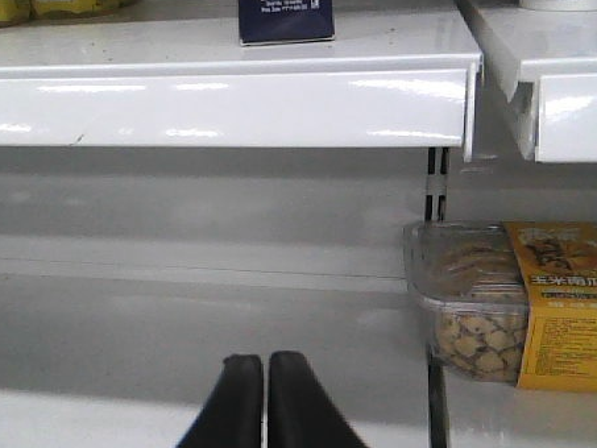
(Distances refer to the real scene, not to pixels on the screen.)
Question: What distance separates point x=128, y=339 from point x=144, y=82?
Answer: 0.414 metres

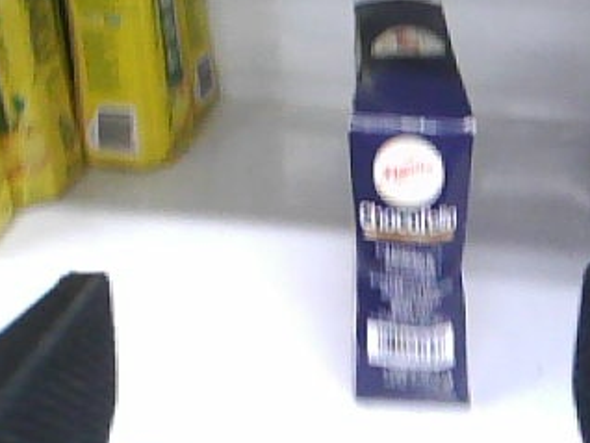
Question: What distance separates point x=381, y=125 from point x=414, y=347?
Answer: 0.086 metres

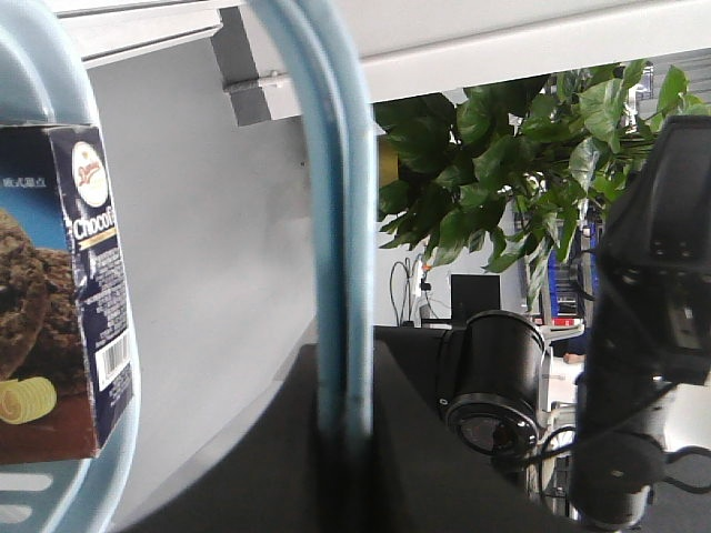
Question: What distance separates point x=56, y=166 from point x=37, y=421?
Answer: 0.095 metres

